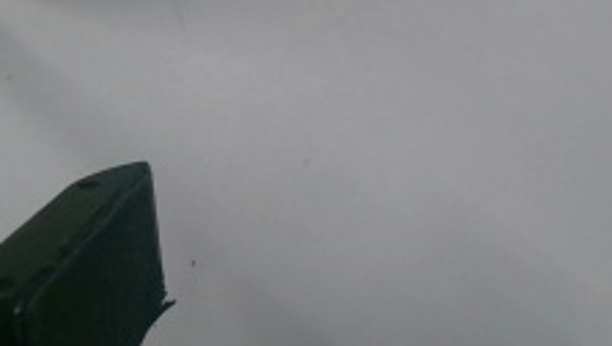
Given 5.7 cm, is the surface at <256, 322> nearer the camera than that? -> nope
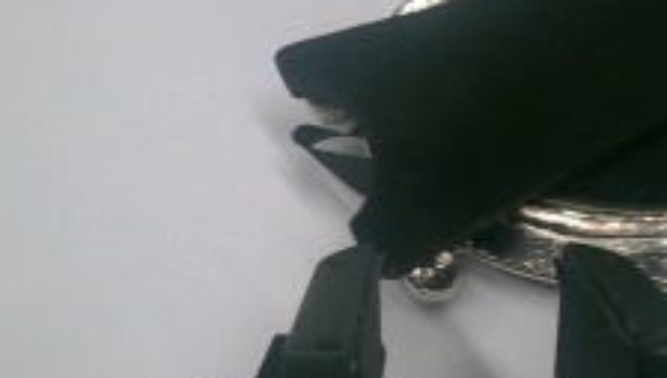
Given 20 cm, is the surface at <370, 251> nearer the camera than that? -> yep
